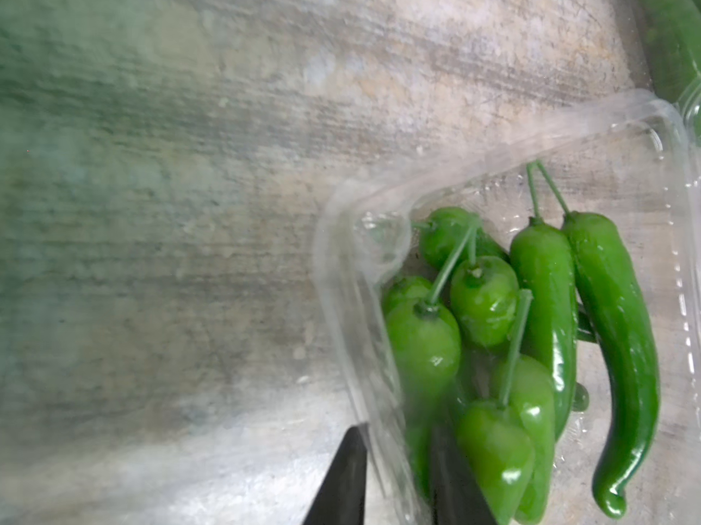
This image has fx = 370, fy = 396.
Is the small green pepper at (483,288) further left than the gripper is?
No.
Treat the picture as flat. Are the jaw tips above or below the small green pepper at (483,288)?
Below.
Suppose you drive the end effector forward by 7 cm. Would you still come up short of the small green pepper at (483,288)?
No.
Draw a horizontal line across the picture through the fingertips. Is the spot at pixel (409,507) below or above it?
Below.
